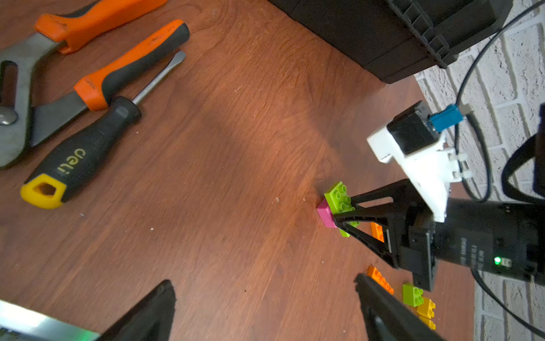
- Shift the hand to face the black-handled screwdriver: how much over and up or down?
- Left 4.9 inches, then up 1.6 inches.
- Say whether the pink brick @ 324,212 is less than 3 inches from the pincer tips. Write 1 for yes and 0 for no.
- 0
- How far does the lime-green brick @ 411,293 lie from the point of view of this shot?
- 14.2 inches.
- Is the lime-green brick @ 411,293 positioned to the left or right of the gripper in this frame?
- Right.
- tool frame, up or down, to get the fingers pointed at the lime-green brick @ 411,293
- Down.
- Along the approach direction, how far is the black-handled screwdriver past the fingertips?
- 2.0 inches.
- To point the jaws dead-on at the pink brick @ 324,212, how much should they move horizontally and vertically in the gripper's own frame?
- Right 3.1 inches, then down 2.9 inches.
